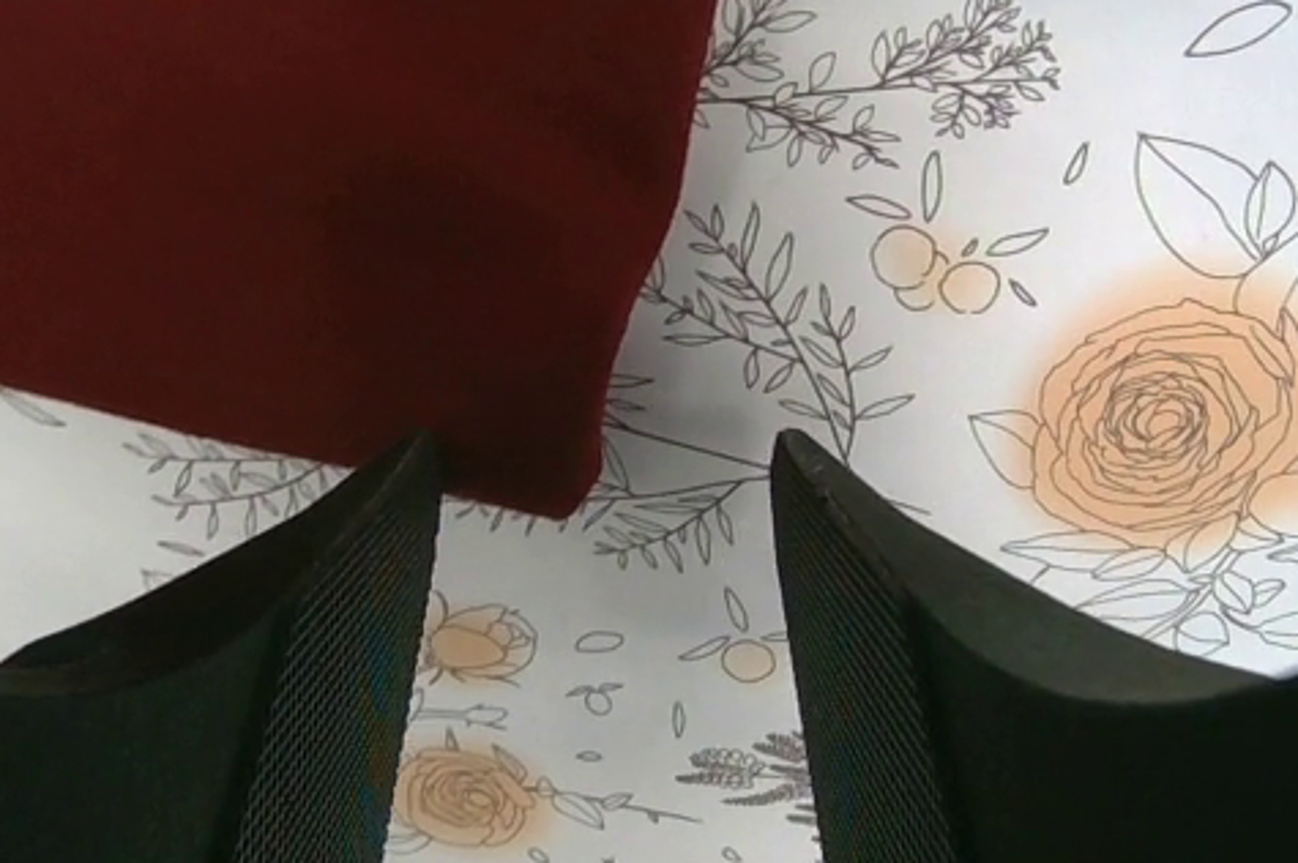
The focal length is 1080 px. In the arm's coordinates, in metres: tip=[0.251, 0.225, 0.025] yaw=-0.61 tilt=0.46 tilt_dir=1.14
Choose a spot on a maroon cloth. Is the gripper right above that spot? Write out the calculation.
Maroon cloth: at (225, 12)
Spot straight below the gripper: (612, 405)
Gap right in the image ≈ -0.051 m
Gap up in the image ≈ 0.059 m
Image right, in the arm's axes = (cos(yaw), sin(yaw)) = (cos(-0.61), sin(-0.61)) = (0.820, -0.573)
Image up, in the arm's axes = (-sin(yaw), cos(yaw)) = (0.573, 0.820)
Move = gap right × image right + gap up × image up = -0.051 × (0.820, -0.573) + 0.059 × (0.573, 0.820) = (-0.008, 0.078) m
Goal = tip + move = (0.251, 0.225) + (-0.008, 0.078) = (0.243, 0.303) m
Distance to move = √((-0.008)² + 0.078²) = 0.078 m
Lined up (within 0.02 m)? 0.078 ≥ 0.02, so no
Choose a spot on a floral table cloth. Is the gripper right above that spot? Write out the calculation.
Floral table cloth: at (1083, 217)
Spot straight below the gripper: (612, 405)
Gap right in the image ≈ 0.064 m
Gap up in the image ≈ 0.032 m
Image right, in the arm's axes = (cos(yaw), sin(yaw)) = (cos(-0.61), sin(-0.61)) = (0.820, -0.573)
Image up, in the arm's axes = (-sin(yaw), cos(yaw)) = (0.573, 0.820)
Move = gap right × image right + gap up × image up = 0.064 × (0.820, -0.573) + 0.032 × (0.573, 0.820) = (0.071, -0.010) m
Goal = tip + move = (0.251, 0.225) + (0.071, -0.010) = (0.322, 0.215) m
Distance to move = √(0.071² + (-0.010)²) = 0.072 m
Lined up (within 0.02 m)? 0.072 ≥ 0.02, so no
